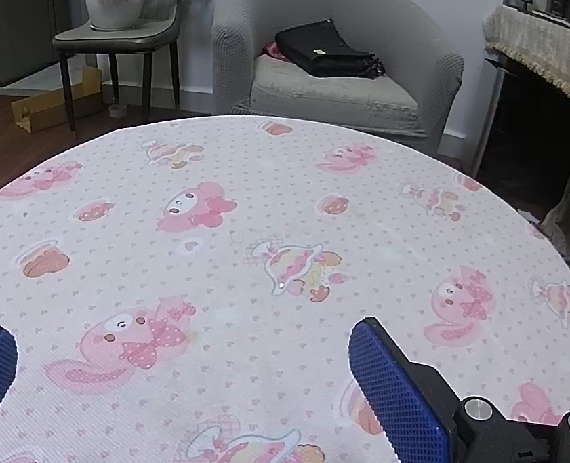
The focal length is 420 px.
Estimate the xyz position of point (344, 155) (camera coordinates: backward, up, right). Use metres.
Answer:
(-0.408, 0.074, 0.061)

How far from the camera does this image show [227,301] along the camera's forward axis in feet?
0.773

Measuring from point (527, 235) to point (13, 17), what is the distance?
272.7 centimetres

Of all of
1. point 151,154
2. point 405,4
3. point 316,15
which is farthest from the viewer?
point 316,15

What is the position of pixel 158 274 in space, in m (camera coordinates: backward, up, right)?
(-0.244, -0.027, -0.076)

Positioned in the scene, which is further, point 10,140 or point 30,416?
point 10,140

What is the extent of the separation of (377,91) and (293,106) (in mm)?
270

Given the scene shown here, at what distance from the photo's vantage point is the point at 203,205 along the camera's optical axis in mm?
310

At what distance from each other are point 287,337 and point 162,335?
0.219ft

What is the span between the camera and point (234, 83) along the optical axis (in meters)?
1.040

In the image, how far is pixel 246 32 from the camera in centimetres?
96.3

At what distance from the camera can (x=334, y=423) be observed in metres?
0.183

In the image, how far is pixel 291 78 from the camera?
112.1cm

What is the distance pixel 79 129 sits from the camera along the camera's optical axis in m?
1.551

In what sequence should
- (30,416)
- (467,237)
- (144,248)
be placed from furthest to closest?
(467,237) → (144,248) → (30,416)

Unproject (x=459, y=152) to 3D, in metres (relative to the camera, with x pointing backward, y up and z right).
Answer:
(-1.729, 0.327, 0.794)

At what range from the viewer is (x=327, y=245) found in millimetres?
291

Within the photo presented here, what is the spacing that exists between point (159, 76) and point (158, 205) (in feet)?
5.389

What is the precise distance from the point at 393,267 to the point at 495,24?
156.2 centimetres

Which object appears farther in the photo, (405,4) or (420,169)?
(405,4)

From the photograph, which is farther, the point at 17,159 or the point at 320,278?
the point at 17,159

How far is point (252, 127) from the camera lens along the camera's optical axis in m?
0.434

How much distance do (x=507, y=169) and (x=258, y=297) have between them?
1552 mm
